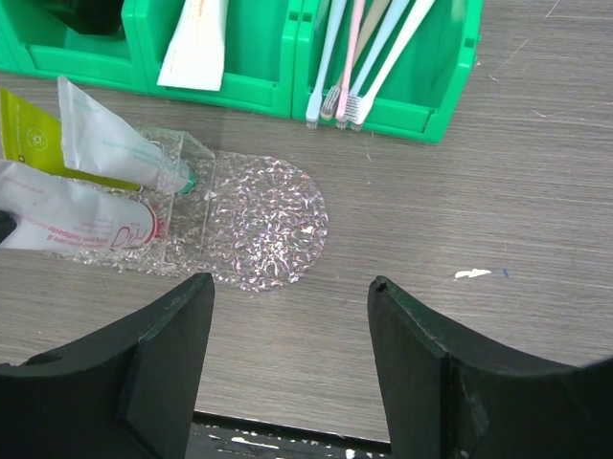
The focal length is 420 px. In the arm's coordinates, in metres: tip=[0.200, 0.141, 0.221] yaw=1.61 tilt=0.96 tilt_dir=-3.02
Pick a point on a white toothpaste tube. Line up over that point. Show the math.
White toothpaste tube: pixel (71, 217)
Going straight down, the gripper lands at: (319, 274)
Error right in the picture ≈ -0.114 m
Error up in the picture ≈ 0.031 m
Picture right, in the arm's axes = (cos(yaw), sin(yaw)) = (cos(1.61), sin(1.61)) = (-0.039, 0.999)
Picture up, in the arm's axes = (-sin(yaw), cos(yaw)) = (-0.999, -0.039)
Move = error right × picture right + error up × picture up = -0.114 × (-0.039, 0.999) + 0.031 × (-0.999, -0.039) = (-0.027, -0.115) m
Target = tip + move = (0.200, 0.141) + (-0.027, -0.115) = (0.173, 0.026) m
Distance to move = √((-0.027)² + (-0.115)²) = 0.118 m
Lined up to begin with (within 0.02 m)? 0.118 ≥ 0.02, so no
